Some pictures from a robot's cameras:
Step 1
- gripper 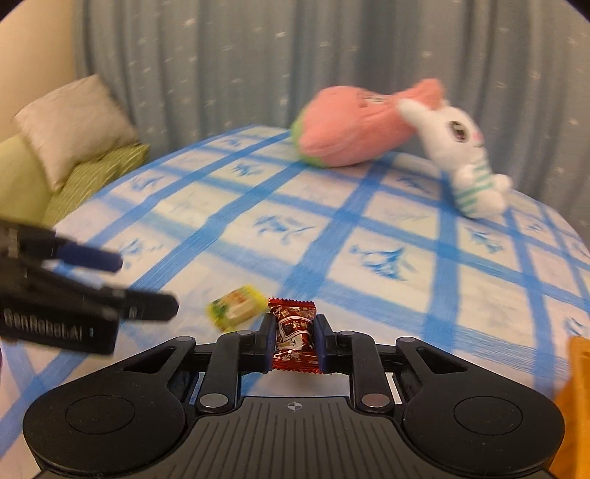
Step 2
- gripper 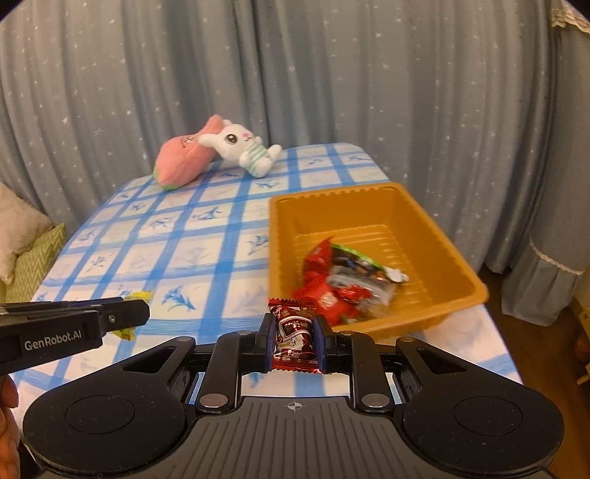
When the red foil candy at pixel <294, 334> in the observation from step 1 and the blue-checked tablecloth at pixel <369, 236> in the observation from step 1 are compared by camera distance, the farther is the blue-checked tablecloth.
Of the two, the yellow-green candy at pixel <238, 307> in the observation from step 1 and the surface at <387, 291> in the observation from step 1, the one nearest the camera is the yellow-green candy at pixel <238, 307> in the observation from step 1.
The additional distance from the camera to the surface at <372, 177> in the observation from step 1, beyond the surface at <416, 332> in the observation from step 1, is 0.207 m.
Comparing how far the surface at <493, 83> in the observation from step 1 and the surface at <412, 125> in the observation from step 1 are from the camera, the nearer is the surface at <412, 125> in the observation from step 1.
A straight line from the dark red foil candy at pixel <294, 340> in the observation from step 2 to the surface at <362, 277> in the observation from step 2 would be 0.206 m long.
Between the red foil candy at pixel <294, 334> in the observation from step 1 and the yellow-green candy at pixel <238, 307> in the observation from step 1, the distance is 0.071 m.
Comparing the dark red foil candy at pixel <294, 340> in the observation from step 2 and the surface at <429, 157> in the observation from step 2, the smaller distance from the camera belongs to the dark red foil candy at pixel <294, 340> in the observation from step 2.
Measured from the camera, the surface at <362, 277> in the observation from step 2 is 0.315 m away.
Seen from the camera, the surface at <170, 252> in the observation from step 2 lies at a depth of 0.445 m.
